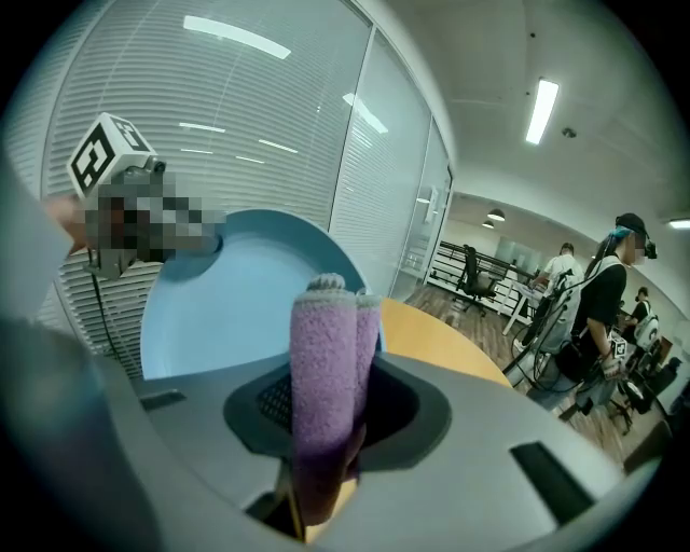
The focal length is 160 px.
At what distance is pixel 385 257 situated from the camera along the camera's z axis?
1.36 metres

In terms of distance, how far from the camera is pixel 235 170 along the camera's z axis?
413 mm

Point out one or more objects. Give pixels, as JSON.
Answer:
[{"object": "cloth", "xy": [322, 366]}, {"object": "plate", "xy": [232, 298]}]

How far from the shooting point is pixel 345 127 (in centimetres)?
61.6

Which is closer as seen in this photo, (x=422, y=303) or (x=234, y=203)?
(x=234, y=203)

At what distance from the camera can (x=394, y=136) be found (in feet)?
2.85

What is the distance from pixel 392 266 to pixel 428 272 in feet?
6.79

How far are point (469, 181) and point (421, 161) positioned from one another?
2.30m

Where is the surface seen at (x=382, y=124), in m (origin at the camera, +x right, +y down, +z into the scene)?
(0.232, -0.878, 0.756)

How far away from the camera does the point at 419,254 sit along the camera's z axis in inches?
86.34

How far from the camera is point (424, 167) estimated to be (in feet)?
4.42

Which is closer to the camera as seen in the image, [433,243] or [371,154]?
[371,154]

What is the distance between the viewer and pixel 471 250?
2218mm

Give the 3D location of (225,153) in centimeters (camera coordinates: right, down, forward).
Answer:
(-36.2, -36.4, 36.8)

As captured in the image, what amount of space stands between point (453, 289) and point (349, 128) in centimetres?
352.8

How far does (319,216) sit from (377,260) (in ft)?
2.27

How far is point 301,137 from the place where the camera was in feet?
1.69
